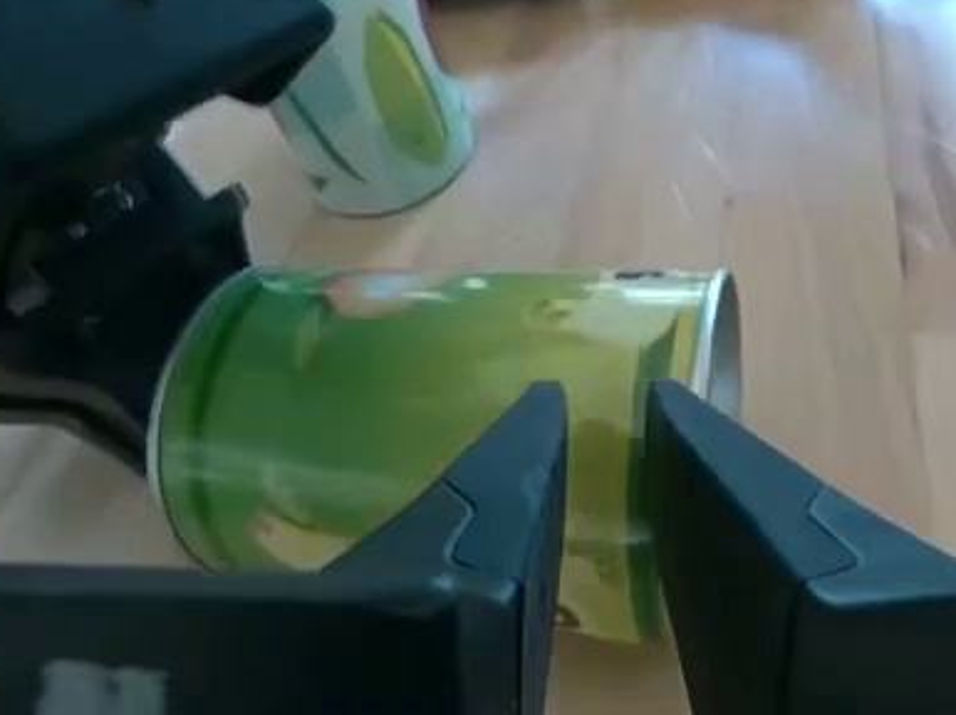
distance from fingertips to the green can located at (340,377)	46 mm.
